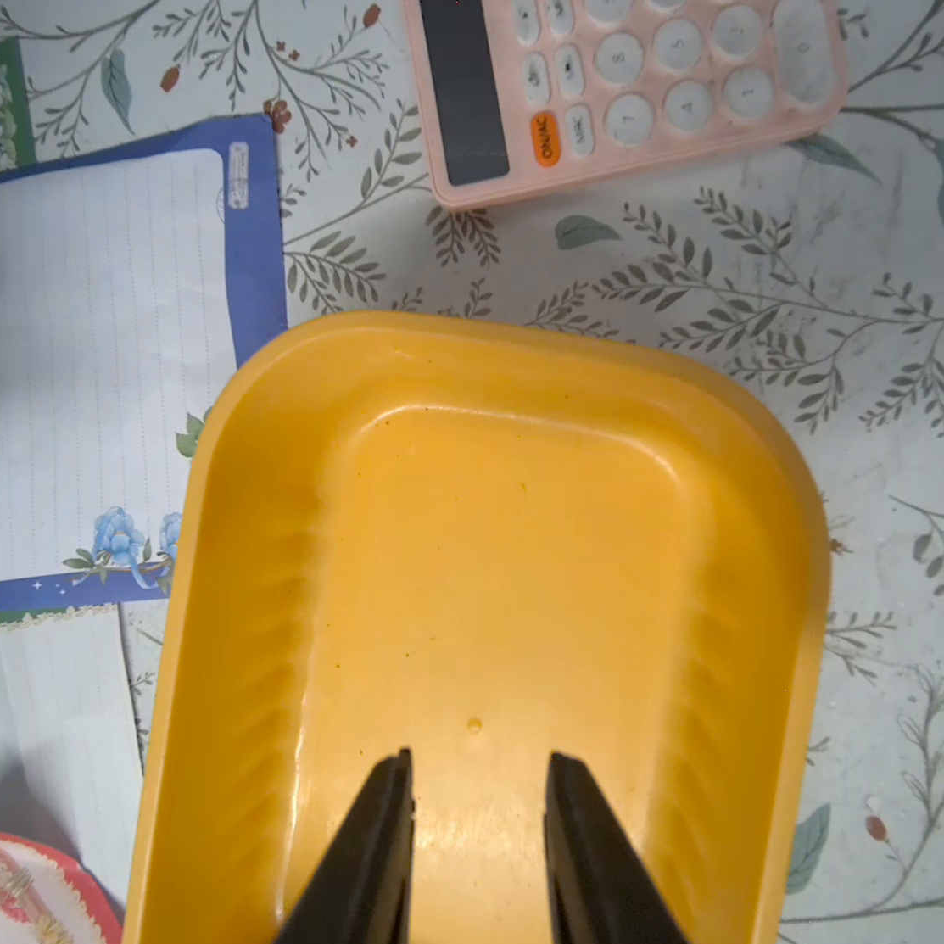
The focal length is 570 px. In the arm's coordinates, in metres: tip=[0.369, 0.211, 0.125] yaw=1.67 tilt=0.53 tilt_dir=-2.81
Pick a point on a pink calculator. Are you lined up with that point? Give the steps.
Pink calculator: at (622, 73)
Going straight down, the gripper lands at: (531, 636)
Error right in the picture: about 0.031 m
Error up in the picture: about 0.177 m
Picture right, in the arm's axes = (cos(yaw), sin(yaw)) = (cos(1.67), sin(1.67)) = (-0.099, 0.995)
Picture up, in the arm's axes = (-sin(yaw), cos(yaw)) = (-0.995, -0.099)
Move = error right * picture right + error up * picture up = 0.031 * (-0.099, 0.995) + 0.177 * (-0.995, -0.099) = (-0.179, 0.013) m
Goal = tip + move = (0.369, 0.211) + (-0.179, 0.013) = (0.190, 0.224) m
Distance to move = sqrt((-0.179)^2 + 0.013^2) = 0.179 m
Lined up (within 0.02 m)? 0.179 >= 0.02, so no
